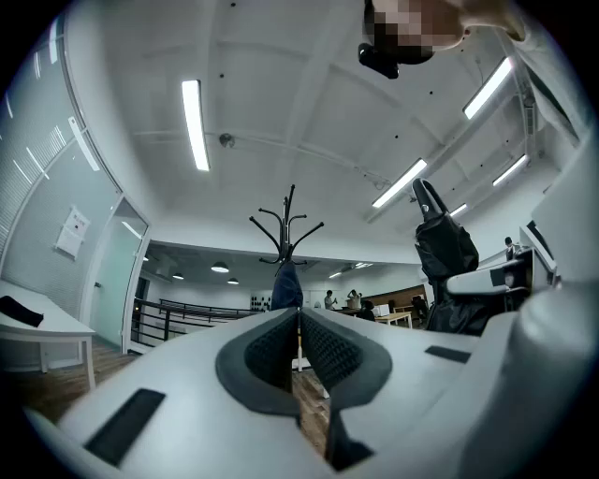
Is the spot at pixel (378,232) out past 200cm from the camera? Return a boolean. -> true
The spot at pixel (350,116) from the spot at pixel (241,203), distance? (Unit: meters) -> 2.832m
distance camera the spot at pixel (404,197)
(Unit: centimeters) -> 325.9cm
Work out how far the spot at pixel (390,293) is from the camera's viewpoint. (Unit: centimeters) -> 583.5cm
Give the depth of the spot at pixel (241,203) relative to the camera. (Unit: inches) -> 123.0in
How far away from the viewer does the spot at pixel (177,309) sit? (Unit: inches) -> 75.6in
